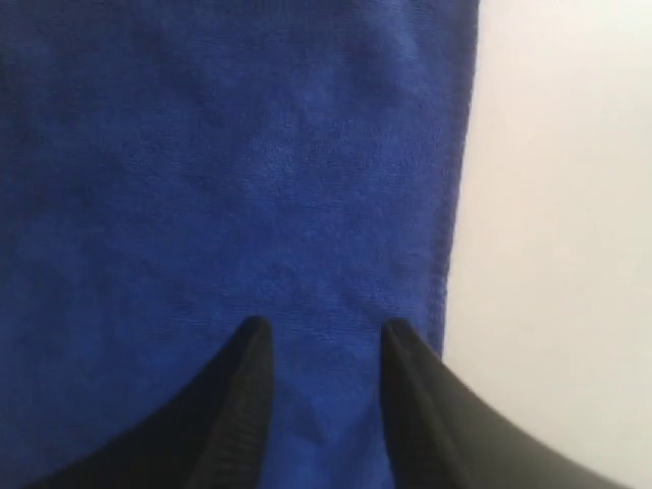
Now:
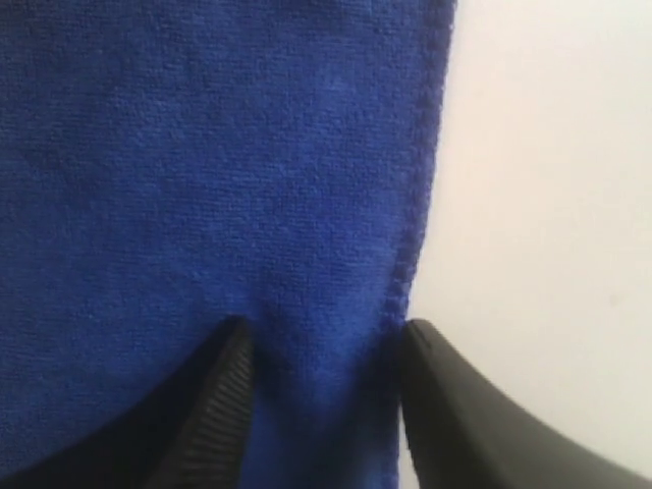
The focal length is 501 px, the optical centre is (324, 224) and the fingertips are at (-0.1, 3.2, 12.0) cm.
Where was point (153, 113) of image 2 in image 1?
[274, 155]
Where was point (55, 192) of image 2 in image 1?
[205, 205]
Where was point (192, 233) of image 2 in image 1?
[295, 237]
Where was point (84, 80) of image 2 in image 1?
[232, 132]
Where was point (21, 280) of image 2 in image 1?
[177, 264]
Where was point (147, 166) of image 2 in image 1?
[268, 190]
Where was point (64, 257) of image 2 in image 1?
[208, 249]
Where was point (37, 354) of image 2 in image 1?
[182, 316]
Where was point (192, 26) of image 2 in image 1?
[304, 101]
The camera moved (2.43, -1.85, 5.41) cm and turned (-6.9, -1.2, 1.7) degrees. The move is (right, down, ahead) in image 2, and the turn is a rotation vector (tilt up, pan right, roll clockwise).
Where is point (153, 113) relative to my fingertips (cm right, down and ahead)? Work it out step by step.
Same point in image 1: (274, 155)
Lens distortion: small
Corrected for the turn = (274, 155) rotated by (6.9, 1.2, -1.7) degrees = (281, 94)
Shift in x = 281 - 153 = 128 px
Pixels from centre = 281 - 324 = -43 px
Depth = (focal length · move right - pixels from centre · move ahead) / shift = (501 · 2.43 - (-43) · 5.41) / 128 = (1217.43 - (-232.63)) / 128 = 1450.06 / 128 = 11.3 cm
Right of the camera = (x - centre x) · depth / focal length = (153 - 324) · 11.3 / 501 = -3.9 cm
Down from the camera = (y - centre y) · depth / focal length = (113 - 224) · 11.3 / 501 = -2.5 cm
From the fingertips = (right, down, depth) - fingertips = (-3.9, -2.5, 11.3) - (-0.1, 3.2, 12.0) = (-3.8, -5.7, -0.7) cm
Is that point where the fingertips would close? no
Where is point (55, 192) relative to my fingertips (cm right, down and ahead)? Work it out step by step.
Same point in image 1: (205, 205)
Lens distortion: small
Corrected for the turn = (205, 205) rotated by (6.9, 1.2, -1.7) degrees = (213, 148)
Shift in x = 213 - 55 = 158 px
Pixels from centre = 213 - 324 = -111 px
Depth = (focal length · move right - pixels from centre · move ahead) / shift = (501 · 2.43 - (-111) · 5.41) / 158 = (1217.43 - (-600.51)) / 158 = 1817.94 / 158 = 11.5 cm
Right of the camera = (x - centre x) · depth / focal length = (55 - 324) · 11.5 / 501 = -6.2 cm
Down from the camera = (y - centre y) · depth / focal length = (192 - 224) · 11.5 / 501 = -0.7 cm
From the fingertips = (right, down, depth) - fingertips = (-6.2, -0.7, 11.5) - (-0.1, 3.2, 12.0) = (-6.1, -3.9, -0.5) cm
Is that point where the fingertips would close? no
